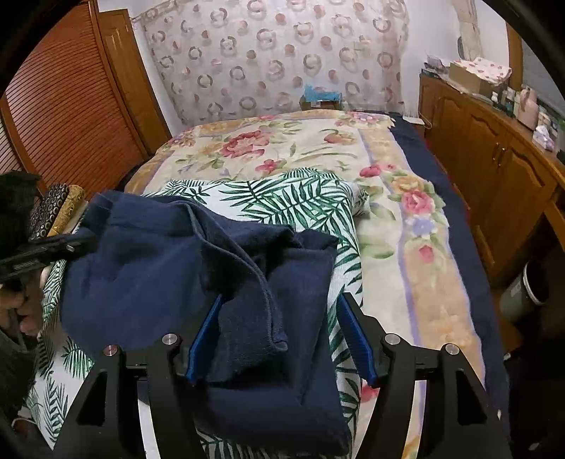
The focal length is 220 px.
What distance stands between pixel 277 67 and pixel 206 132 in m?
0.916

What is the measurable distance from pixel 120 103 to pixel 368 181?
136.5 centimetres

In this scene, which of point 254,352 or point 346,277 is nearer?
point 254,352

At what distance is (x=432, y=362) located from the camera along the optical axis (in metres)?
0.061

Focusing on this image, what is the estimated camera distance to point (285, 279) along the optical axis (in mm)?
142

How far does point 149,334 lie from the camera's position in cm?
11.8

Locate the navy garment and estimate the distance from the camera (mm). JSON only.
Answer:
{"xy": [184, 268], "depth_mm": 149}

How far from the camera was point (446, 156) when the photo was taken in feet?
3.724

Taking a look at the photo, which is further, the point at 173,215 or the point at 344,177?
the point at 344,177

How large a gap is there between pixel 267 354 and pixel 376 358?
52 mm

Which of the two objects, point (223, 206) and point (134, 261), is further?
point (223, 206)

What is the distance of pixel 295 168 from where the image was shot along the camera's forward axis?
754 millimetres

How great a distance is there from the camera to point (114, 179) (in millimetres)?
921

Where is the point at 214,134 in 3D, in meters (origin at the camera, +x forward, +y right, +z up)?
(1.141, -0.376, 0.639)

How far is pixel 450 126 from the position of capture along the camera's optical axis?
0.982 metres

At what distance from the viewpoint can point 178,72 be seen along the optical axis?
4.713 feet

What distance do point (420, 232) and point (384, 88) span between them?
5.141 feet

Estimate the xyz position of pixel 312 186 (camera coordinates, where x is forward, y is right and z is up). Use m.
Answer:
(0.250, 0.039, 0.067)
